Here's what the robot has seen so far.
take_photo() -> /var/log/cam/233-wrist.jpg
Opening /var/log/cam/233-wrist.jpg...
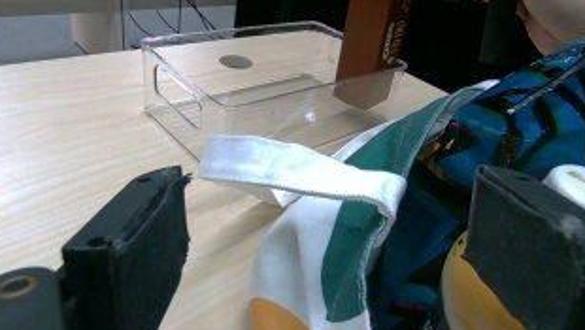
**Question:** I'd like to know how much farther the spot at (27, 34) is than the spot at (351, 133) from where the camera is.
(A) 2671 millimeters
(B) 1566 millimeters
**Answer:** B

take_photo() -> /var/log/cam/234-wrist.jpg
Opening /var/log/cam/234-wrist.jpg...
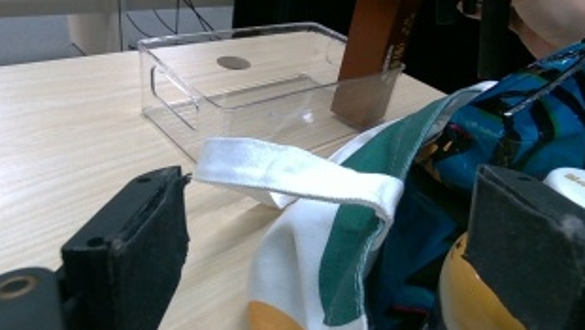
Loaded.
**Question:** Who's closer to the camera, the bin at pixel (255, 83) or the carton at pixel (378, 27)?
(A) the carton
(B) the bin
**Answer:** A

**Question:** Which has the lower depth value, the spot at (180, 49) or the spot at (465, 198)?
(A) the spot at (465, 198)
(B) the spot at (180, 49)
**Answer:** A

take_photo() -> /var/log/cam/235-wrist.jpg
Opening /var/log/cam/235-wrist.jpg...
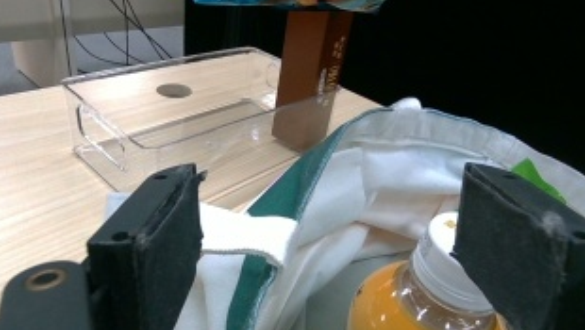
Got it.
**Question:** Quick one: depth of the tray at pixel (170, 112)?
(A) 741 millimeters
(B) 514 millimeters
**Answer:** B

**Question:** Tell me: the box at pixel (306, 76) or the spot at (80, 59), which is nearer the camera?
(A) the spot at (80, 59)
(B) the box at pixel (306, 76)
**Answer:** B

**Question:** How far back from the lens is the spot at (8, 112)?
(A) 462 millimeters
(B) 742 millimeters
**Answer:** A

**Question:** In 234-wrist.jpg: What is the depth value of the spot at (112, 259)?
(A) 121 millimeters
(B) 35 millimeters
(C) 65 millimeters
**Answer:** C

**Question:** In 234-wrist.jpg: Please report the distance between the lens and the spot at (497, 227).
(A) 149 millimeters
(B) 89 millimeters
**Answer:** B

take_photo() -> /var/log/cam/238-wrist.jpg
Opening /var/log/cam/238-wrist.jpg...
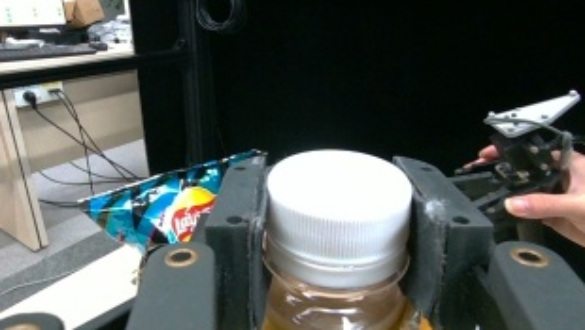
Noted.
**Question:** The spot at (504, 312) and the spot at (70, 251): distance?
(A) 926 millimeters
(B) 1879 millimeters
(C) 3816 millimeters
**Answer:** B

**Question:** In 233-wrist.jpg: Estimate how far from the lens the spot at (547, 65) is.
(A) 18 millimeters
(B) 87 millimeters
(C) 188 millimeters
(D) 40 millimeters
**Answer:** C

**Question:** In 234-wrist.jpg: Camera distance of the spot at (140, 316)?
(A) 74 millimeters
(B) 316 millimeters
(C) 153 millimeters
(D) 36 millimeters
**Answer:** A

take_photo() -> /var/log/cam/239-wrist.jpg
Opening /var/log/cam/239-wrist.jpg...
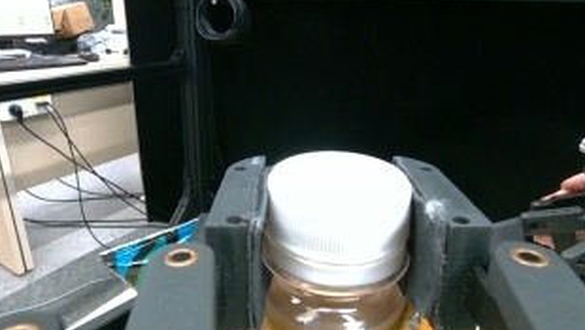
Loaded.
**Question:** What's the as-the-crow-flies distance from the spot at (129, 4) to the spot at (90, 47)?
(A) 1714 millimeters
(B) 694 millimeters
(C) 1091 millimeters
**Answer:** B

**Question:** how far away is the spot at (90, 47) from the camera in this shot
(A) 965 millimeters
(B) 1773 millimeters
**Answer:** B

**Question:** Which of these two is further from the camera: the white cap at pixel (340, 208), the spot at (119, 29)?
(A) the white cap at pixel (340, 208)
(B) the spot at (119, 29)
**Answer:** B

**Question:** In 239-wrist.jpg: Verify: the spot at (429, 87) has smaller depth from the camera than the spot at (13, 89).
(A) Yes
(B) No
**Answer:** B

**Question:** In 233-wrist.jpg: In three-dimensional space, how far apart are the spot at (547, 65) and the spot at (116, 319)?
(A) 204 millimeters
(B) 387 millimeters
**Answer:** A

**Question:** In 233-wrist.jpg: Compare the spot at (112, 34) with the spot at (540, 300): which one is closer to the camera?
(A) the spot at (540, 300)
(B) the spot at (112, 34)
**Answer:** A

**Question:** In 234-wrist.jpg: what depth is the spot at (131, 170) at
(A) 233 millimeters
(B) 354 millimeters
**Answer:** B

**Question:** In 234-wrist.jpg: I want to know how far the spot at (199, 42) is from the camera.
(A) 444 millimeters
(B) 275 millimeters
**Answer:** A

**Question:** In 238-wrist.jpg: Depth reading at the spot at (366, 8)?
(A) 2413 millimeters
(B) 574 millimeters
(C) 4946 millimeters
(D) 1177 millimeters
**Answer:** D

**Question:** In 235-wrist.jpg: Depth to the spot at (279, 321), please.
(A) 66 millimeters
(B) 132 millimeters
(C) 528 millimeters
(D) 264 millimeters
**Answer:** D

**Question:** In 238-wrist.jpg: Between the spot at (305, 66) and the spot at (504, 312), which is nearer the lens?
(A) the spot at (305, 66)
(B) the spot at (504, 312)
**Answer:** B

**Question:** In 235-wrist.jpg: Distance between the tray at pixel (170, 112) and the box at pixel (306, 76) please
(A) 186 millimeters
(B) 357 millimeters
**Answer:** A

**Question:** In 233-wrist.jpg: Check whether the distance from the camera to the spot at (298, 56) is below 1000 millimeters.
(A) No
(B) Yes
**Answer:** B

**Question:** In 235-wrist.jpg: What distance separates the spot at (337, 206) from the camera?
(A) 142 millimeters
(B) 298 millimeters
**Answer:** B

